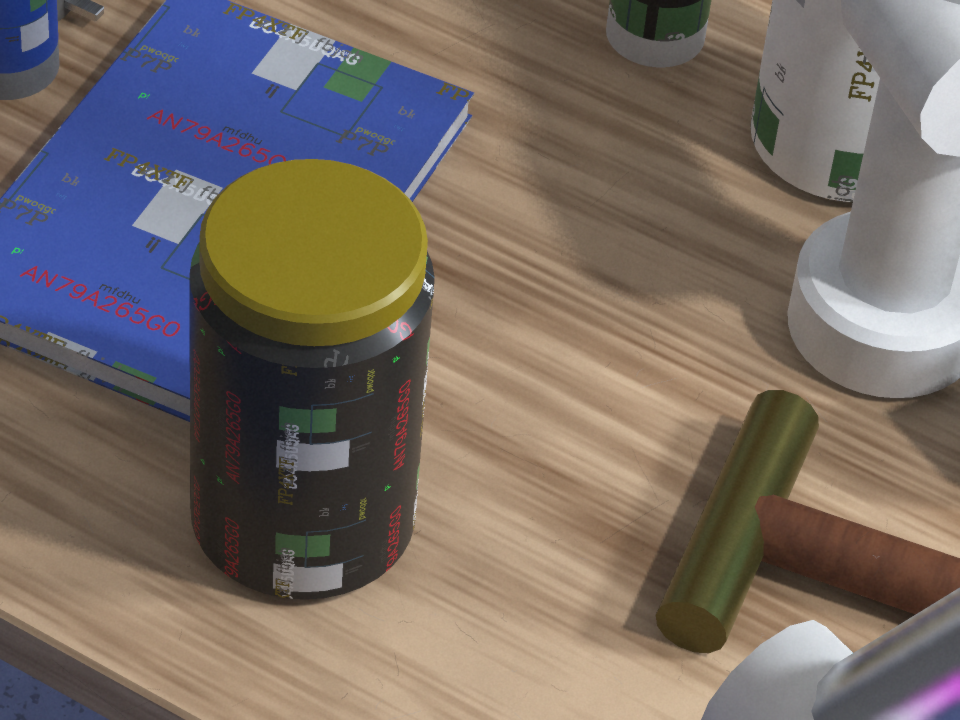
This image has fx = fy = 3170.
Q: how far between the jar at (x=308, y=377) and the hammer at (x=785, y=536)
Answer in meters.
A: 0.20
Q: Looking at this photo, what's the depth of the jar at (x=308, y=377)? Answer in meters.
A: 1.05
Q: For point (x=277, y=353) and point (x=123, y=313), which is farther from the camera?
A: point (x=123, y=313)
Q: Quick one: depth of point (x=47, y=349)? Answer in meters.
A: 1.21
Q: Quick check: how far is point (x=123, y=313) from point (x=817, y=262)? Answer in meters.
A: 0.27
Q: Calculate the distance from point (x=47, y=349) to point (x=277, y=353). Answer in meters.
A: 0.19
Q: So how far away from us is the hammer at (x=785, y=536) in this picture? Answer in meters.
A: 1.15
